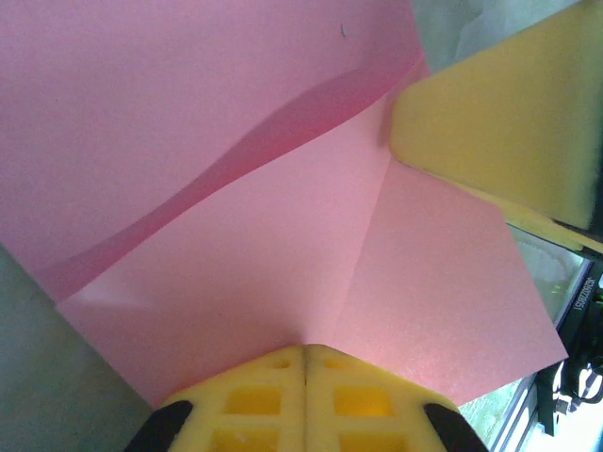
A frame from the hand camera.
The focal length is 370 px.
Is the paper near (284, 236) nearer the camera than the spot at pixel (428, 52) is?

yes

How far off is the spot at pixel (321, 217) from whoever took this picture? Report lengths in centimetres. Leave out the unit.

8.9

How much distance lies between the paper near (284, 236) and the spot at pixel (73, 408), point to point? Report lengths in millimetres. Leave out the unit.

49

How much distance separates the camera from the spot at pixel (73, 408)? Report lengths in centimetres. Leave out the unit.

6.1

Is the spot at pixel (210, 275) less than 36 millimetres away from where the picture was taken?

no

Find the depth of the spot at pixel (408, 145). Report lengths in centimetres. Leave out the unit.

7.7

